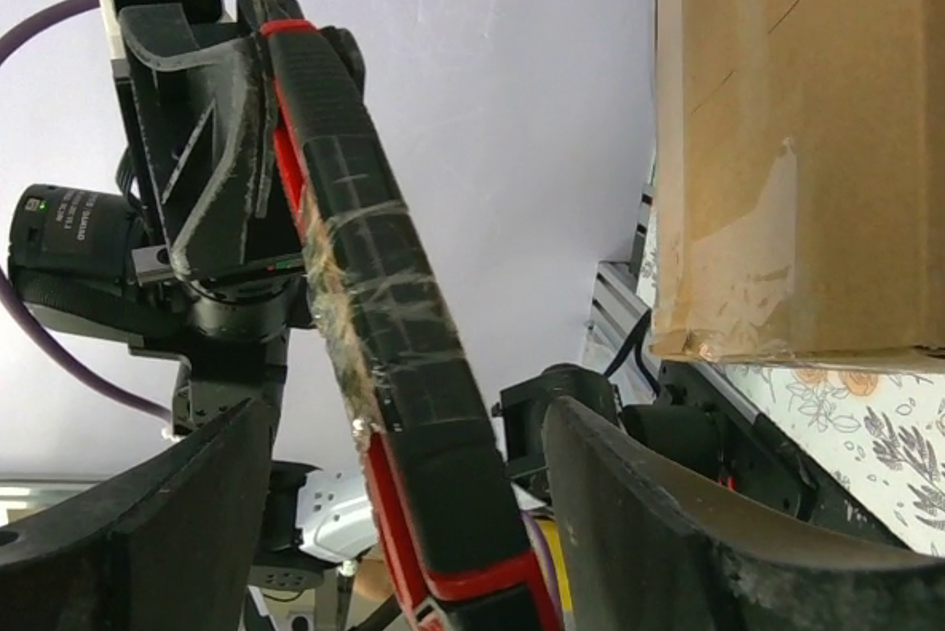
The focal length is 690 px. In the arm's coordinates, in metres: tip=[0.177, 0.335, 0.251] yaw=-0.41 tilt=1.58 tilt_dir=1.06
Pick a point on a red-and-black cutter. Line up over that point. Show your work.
Red-and-black cutter: at (471, 591)
Going straight down, the gripper lands at: (782, 427)
Offset right in the picture ≈ 0.021 m (measured in the arm's xy plane; from this camera angle, the point appears left of the landing spot)
Offset up in the picture ≈ -0.050 m
Picture right, in the arm's axes = (cos(yaw), sin(yaw)) = (cos(-0.41), sin(-0.41)) = (0.917, -0.399)
Picture up, in the arm's axes = (-sin(yaw), cos(yaw)) = (0.399, 0.917)
Move = offset right × picture right + offset up × picture up = 0.021 × (0.917, -0.399) + (-0.050) × (0.399, 0.917) = (-0.001, -0.054) m
New position = tip + move = (0.177, 0.335) + (-0.001, -0.054) = (0.176, 0.281) m
Length of the move = √((-0.001)² + (-0.054)²) = 0.054 m
Lined up already (within 0.02 m)? 0.054 ≥ 0.02, so no
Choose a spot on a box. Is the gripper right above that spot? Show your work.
Box: at (867, 205)
Going straight down, the gripper lands at: (782, 427)
Offset right in the picture ≈ 0.050 m
Offset up in the picture ≈ 0.013 m
Picture right, in the arm's axes = (cos(yaw), sin(yaw)) = (cos(-0.41), sin(-0.41)) = (0.917, -0.399)
Picture up, in the arm's axes = (-sin(yaw), cos(yaw)) = (0.399, 0.917)
Move = offset right × picture right + offset up × picture up = 0.050 × (0.917, -0.399) + 0.013 × (0.399, 0.917) = (0.051, -0.008) m
New position = tip + move = (0.177, 0.335) + (0.051, -0.008) = (0.228, 0.327) m
Length of the move = √(0.051² + (-0.008)²) = 0.052 m
Lined up (within 0.02 m)? 0.052 ≥ 0.02, so no
